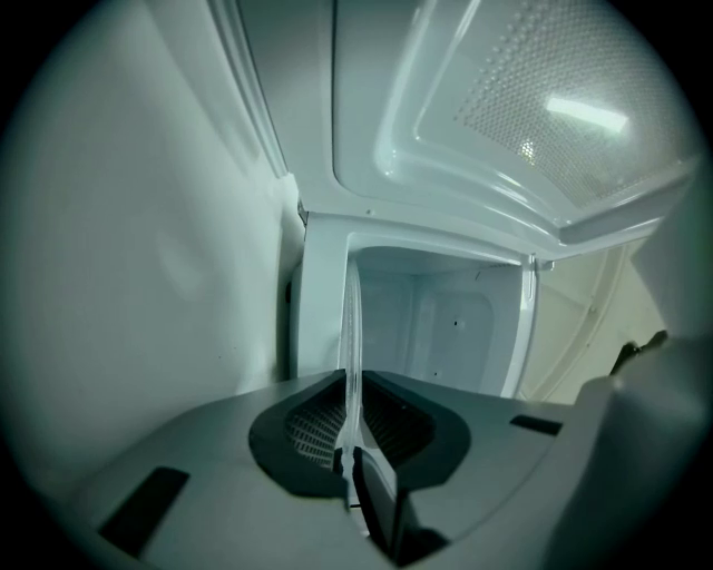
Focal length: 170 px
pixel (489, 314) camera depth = 16.8cm.
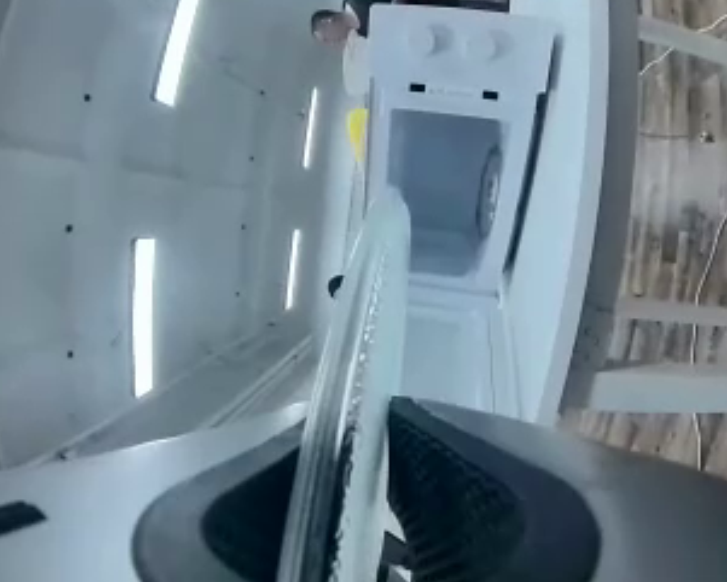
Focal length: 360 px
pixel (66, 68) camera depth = 190.1cm.
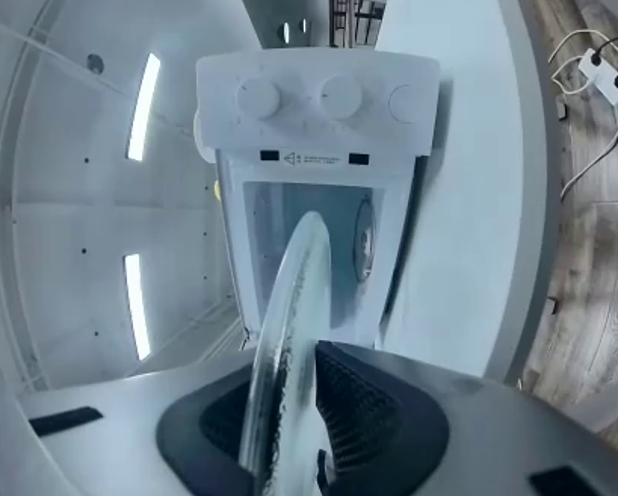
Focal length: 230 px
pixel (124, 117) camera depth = 209.9cm.
